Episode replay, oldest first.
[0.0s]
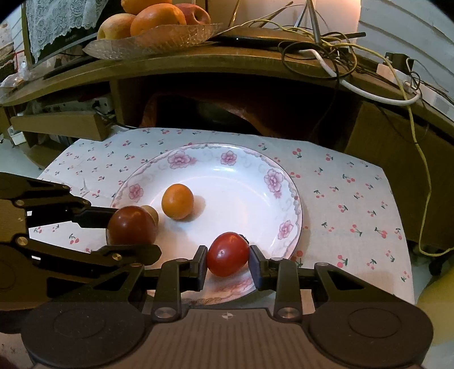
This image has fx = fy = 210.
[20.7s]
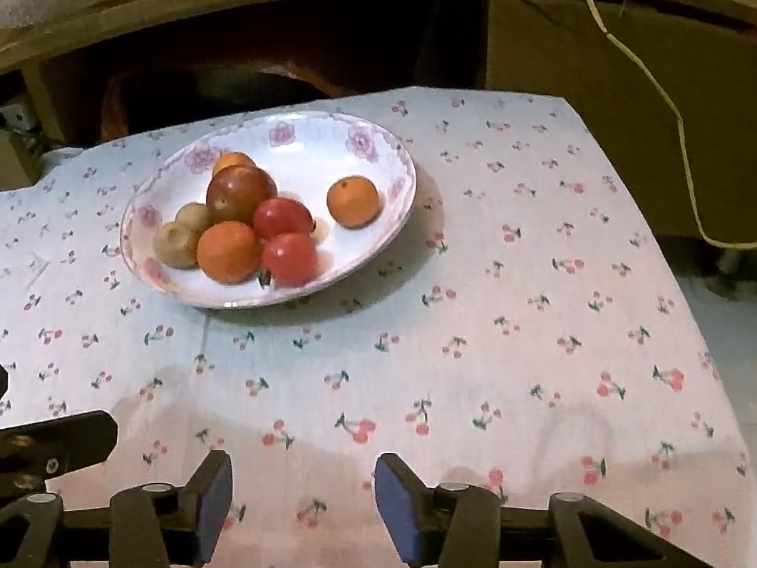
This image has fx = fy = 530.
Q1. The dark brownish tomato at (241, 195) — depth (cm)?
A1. 29.7 cm

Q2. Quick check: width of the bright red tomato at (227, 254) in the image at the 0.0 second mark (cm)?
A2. 3.4 cm

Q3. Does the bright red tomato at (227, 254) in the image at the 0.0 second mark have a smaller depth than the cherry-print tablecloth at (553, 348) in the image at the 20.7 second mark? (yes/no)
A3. yes

